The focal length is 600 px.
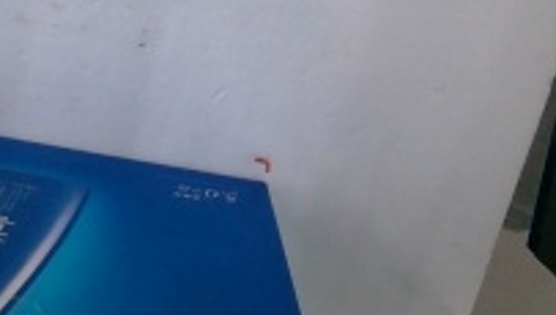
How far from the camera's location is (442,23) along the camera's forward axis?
0.319m

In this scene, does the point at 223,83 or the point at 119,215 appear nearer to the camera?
the point at 119,215

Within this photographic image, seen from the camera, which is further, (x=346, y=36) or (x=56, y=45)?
(x=346, y=36)

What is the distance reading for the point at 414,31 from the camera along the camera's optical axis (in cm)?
31.9

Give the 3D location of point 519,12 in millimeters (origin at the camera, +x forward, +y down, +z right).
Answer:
(324, -76, 124)

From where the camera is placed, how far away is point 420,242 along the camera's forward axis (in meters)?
0.364

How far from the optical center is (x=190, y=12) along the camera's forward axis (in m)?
0.297

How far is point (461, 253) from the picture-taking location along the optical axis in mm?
371

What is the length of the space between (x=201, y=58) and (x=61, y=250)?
0.130 meters

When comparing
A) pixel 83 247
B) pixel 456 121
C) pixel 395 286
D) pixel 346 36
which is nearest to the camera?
pixel 83 247

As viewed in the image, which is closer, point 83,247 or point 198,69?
point 83,247

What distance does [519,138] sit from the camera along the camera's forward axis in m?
0.350

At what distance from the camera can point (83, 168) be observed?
0.294 m

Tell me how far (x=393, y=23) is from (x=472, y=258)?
15.2 centimetres

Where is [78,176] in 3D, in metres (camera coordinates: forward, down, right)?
(0.284, 0.010, -0.099)

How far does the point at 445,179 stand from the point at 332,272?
0.084m

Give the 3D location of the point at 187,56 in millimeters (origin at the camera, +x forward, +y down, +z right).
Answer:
(305, -53, -48)

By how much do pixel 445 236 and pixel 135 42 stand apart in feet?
0.689

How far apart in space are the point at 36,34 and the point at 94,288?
151 mm

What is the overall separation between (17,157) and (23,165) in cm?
1.0

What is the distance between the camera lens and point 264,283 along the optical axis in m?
0.237

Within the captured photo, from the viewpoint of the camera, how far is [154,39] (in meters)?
0.300

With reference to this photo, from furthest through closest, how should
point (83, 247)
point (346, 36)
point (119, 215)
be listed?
point (346, 36) > point (119, 215) > point (83, 247)
